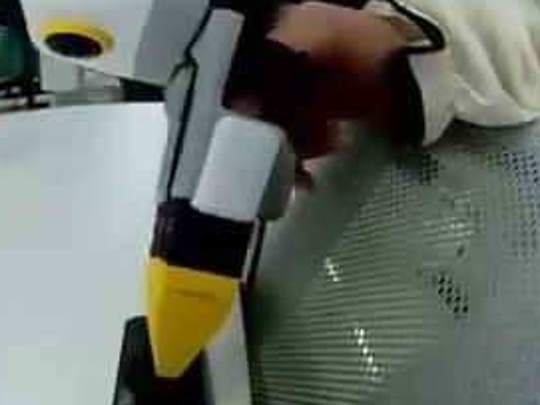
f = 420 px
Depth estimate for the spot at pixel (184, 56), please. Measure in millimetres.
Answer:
161 mm
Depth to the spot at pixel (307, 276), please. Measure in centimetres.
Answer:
22.0 cm
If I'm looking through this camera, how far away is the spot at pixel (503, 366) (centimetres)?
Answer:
12.5 cm
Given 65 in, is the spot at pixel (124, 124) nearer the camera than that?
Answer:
yes
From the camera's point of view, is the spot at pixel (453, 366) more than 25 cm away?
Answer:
no
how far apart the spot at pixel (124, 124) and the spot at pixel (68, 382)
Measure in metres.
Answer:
0.739 m
